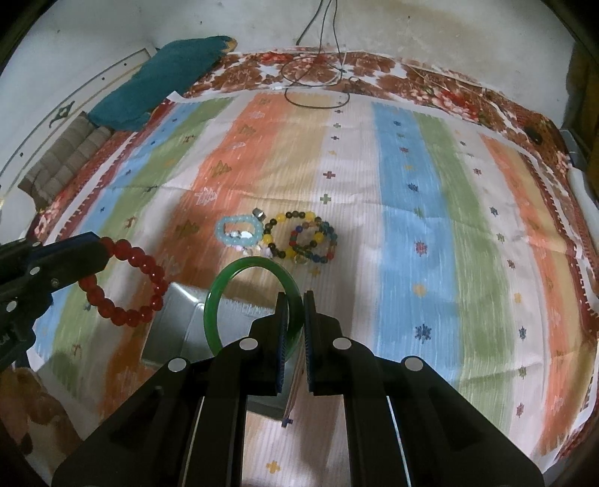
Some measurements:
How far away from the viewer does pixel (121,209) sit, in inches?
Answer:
14
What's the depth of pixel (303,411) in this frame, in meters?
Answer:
0.19
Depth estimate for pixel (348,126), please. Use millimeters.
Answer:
436
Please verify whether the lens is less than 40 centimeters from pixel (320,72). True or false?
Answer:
False.
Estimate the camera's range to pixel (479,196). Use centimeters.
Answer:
33
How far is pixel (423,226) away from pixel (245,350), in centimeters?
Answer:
30
